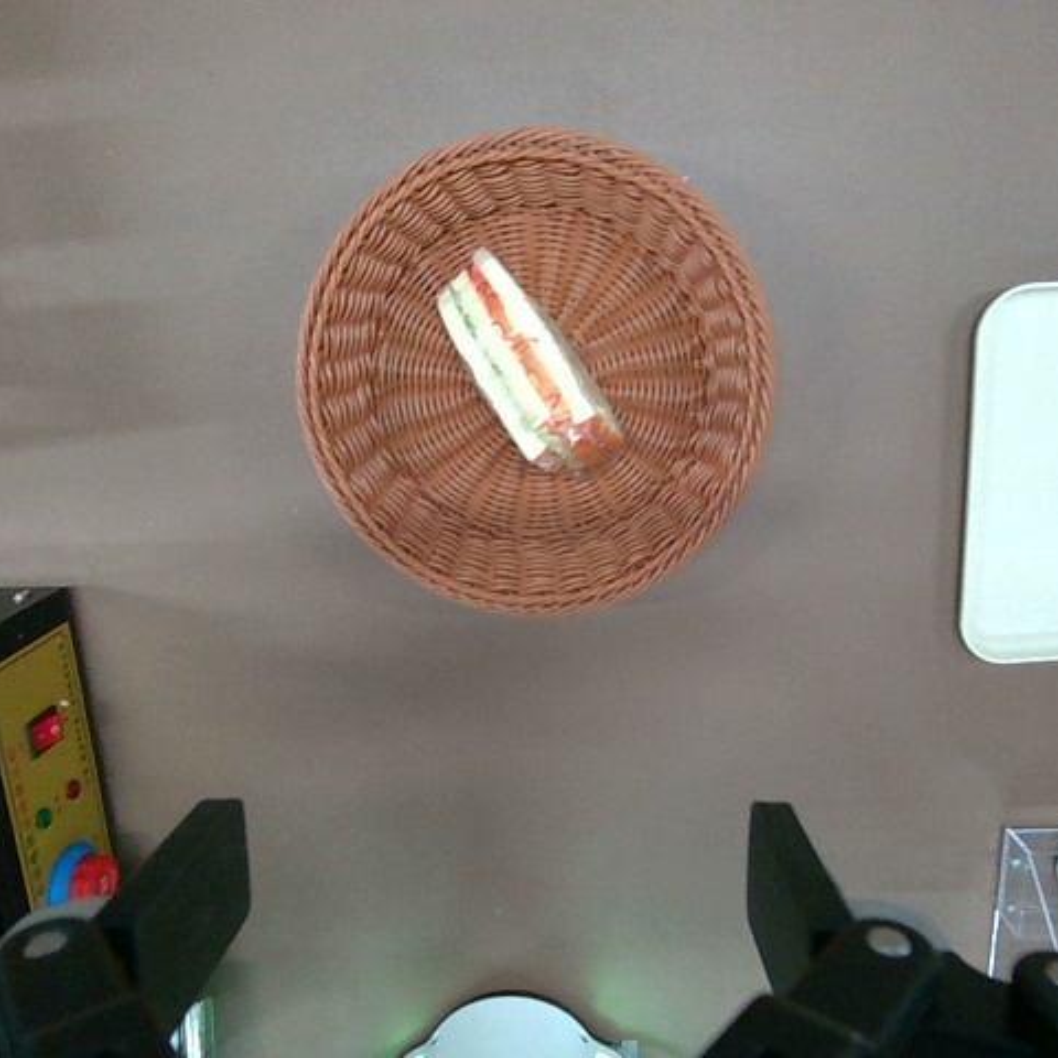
- Which is shorter in length in real life, the round reddish-brown basket at (386, 463) or the sandwich?
- The sandwich
- The round reddish-brown basket at (386, 463) needs to end up where the sandwich at (530, 362) is; how far left/right, up/down and forward/back should it go by the camera's axes? In meters, please.
- 0.100 metres right, 0.047 metres up and 0.100 metres back
